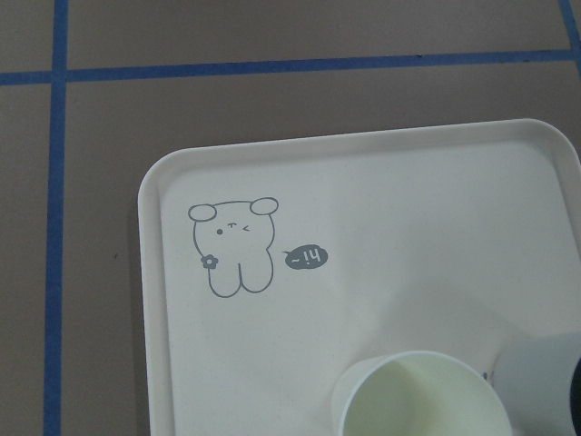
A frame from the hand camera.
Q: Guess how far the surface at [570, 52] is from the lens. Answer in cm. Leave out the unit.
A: 33.9
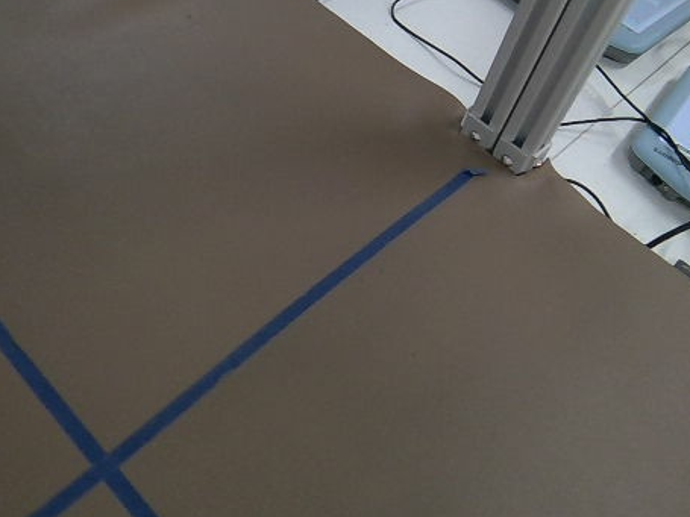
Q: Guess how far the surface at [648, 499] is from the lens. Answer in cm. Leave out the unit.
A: 43.4
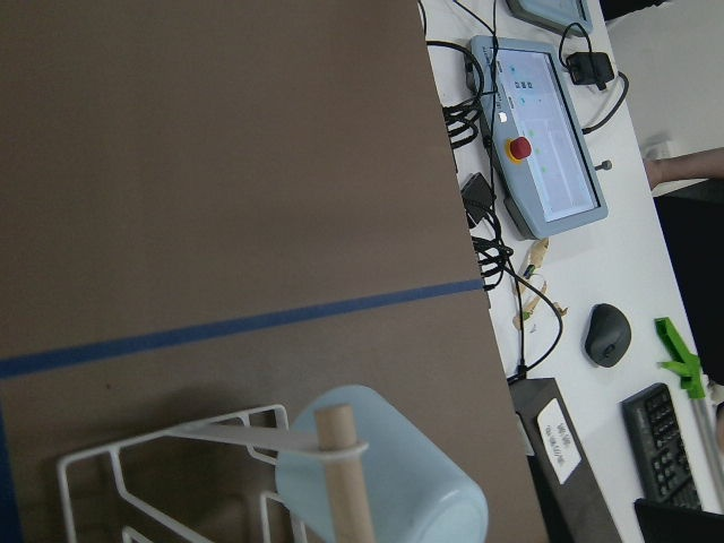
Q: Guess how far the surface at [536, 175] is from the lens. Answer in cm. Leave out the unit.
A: 74.4
